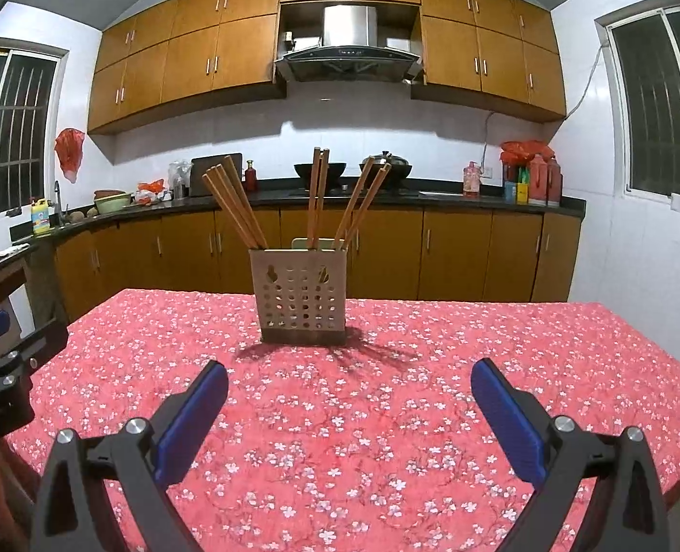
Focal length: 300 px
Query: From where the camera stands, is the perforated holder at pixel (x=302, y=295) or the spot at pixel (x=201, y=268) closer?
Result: perforated holder at pixel (x=302, y=295)
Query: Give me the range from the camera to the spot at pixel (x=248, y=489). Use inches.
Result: 7.7
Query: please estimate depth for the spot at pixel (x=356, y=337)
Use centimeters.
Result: 45.2
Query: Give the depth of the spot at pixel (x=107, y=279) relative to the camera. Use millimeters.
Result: 1447
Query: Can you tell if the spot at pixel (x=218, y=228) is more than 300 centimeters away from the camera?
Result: No
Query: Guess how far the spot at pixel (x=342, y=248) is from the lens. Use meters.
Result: 0.387
